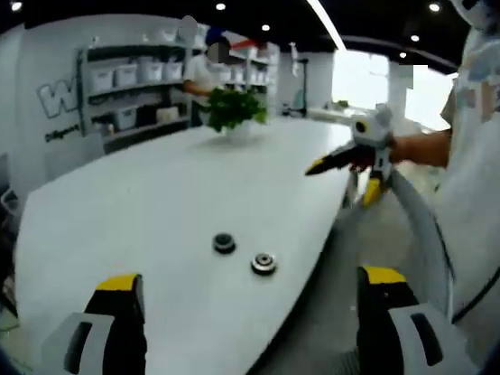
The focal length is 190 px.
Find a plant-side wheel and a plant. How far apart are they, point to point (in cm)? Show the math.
Plant-side wheel: at (223, 243), depth ~ 34.7 cm
Plant: at (235, 108), depth ~ 91.1 cm
Offset across the image ~ 49.2 cm
Depth offset = 91.1 - 34.7 = 56.4 cm
Total distance = sqrt(offset across the image**2 + depth offset**2) = sqrt(49.2**2 + 56.4**2) = 74.8 cm
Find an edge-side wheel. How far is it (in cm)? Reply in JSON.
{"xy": [263, 262], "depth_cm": 30.7}
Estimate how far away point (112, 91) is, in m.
1.594
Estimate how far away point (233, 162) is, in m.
0.835
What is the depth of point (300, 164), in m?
0.805
